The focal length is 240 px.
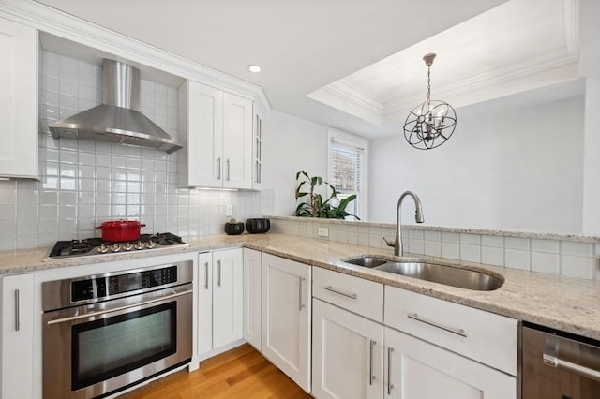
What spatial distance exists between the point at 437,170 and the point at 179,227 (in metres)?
3.59

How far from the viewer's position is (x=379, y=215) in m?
4.43

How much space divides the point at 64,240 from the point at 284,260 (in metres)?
1.59

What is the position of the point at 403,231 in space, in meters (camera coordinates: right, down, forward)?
(0.72, 0.22, 1.69)

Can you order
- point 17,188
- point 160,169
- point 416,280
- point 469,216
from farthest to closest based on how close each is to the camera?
point 469,216 > point 160,169 > point 17,188 > point 416,280

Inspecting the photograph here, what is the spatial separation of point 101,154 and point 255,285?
1.55 meters

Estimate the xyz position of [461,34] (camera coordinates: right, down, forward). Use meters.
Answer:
(1.35, -1.38, 2.03)

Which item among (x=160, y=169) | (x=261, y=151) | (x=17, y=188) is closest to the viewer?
(x=17, y=188)

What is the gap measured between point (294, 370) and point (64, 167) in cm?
211

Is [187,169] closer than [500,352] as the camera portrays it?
No

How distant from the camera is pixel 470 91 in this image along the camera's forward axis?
2.83 m

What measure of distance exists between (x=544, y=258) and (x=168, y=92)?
113 inches

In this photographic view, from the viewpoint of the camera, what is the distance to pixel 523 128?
2967mm

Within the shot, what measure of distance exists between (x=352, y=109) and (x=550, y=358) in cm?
294

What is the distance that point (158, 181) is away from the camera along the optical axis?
7.01 feet

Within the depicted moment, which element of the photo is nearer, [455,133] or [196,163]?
[196,163]

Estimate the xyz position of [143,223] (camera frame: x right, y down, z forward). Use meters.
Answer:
(-1.31, 0.20, 2.05)

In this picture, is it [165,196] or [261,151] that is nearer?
[165,196]

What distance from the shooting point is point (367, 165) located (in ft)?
14.8

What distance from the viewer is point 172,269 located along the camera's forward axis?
1643mm

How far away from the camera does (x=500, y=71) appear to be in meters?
2.58

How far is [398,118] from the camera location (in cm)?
347

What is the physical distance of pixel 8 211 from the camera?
1570 mm
